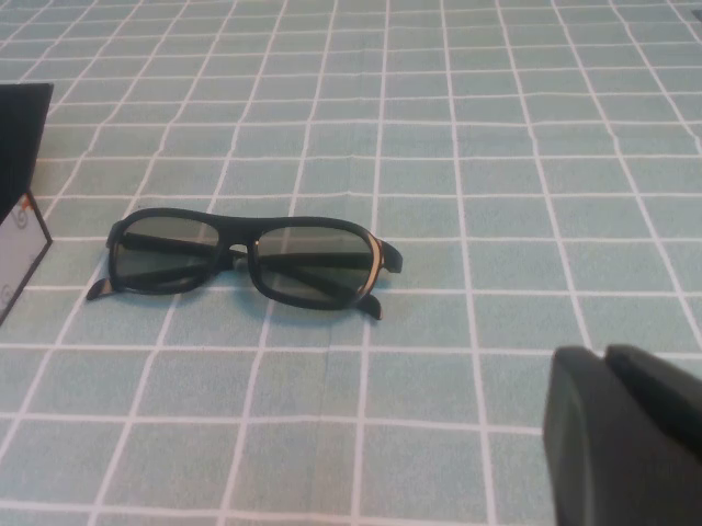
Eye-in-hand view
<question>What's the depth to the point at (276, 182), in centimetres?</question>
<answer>42 cm</answer>
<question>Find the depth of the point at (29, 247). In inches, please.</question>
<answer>15 in</answer>
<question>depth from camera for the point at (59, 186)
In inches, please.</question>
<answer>17 in</answer>
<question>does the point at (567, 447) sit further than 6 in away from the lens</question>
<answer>no</answer>
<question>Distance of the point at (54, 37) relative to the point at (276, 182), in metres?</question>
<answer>0.36 m</answer>
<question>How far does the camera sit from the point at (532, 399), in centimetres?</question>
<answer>28 cm</answer>
